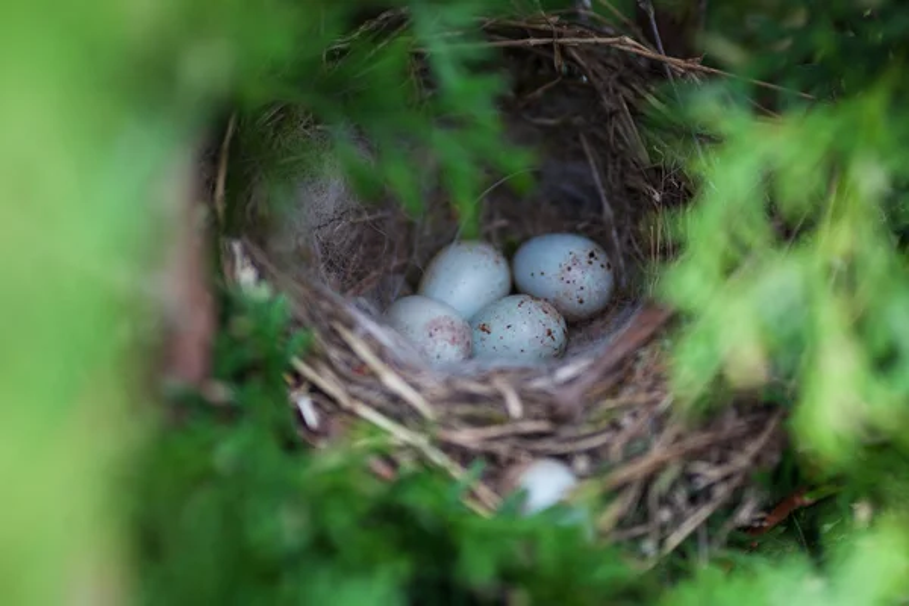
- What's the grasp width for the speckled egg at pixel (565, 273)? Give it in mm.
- 14 mm.
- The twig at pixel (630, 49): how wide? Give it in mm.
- 2 mm.
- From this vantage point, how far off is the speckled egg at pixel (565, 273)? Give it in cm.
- 28.1 cm.
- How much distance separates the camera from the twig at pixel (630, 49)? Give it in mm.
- 260 mm.
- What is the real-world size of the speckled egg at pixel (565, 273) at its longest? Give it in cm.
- 2.0 cm.
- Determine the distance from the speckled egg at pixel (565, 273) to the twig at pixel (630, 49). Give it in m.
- 0.046 m.
